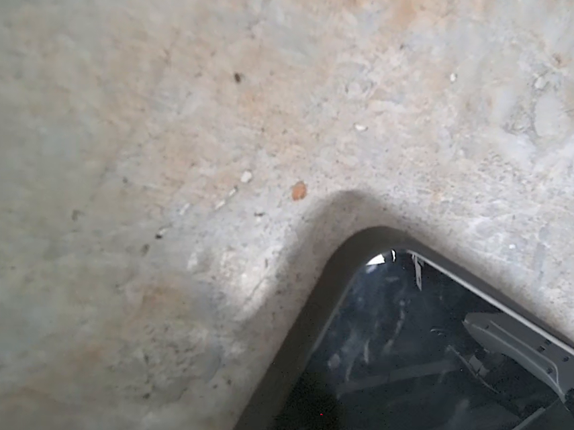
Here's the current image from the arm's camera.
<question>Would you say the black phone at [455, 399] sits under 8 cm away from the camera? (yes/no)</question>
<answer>no</answer>
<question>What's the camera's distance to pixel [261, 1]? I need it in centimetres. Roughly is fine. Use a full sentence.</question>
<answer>The camera sees pixel [261, 1] at a depth of 8 cm.</answer>
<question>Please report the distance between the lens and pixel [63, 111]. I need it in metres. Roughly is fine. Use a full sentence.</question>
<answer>Relative to the camera, pixel [63, 111] sits at a depth of 0.07 m.</answer>
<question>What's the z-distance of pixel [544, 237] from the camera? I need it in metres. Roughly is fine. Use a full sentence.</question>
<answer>The camera sees pixel [544, 237] at a depth of 0.14 m.</answer>
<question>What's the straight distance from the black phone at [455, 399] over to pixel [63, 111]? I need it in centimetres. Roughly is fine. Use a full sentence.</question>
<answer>The vector from the black phone at [455, 399] to pixel [63, 111] has a length of 11 cm.</answer>
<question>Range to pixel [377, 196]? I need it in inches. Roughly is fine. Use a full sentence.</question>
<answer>Pixel [377, 196] appears at a camera distance of 4 in.</answer>
